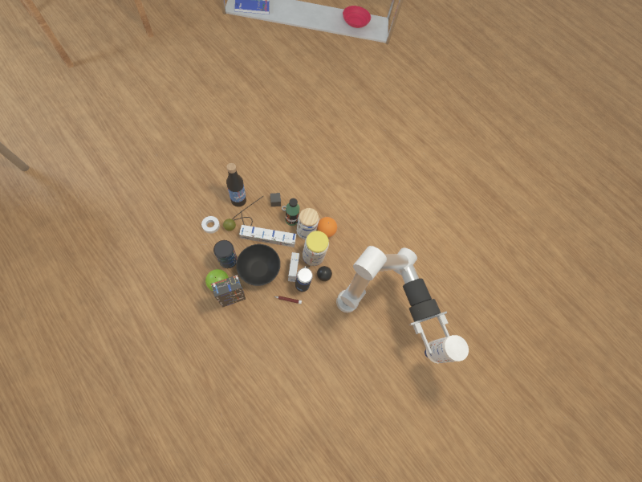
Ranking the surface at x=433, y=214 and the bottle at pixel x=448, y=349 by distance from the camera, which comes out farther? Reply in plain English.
Depth comparison of the surface at x=433, y=214 and the bottle at pixel x=448, y=349: the farther is the surface at x=433, y=214.
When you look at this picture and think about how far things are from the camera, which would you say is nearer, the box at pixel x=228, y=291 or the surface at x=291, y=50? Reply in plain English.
Of the box at pixel x=228, y=291 and the surface at x=291, y=50, the one in front from the camera's view is the box at pixel x=228, y=291.
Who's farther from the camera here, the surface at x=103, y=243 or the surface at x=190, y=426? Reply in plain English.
Seen from the camera, of the surface at x=103, y=243 and the surface at x=190, y=426 the further one is the surface at x=103, y=243.
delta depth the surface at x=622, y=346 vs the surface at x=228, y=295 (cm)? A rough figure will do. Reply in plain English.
The depth offset of the surface at x=622, y=346 relative to the surface at x=228, y=295 is 24 cm.
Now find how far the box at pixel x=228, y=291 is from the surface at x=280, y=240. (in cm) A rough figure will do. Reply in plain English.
Measured point to point, the surface at x=280, y=240 and the box at pixel x=228, y=291 are 30 cm apart.
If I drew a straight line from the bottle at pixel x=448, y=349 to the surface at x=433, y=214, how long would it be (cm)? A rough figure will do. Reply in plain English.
Going straight from the bottle at pixel x=448, y=349 to the surface at x=433, y=214 covers 68 cm.
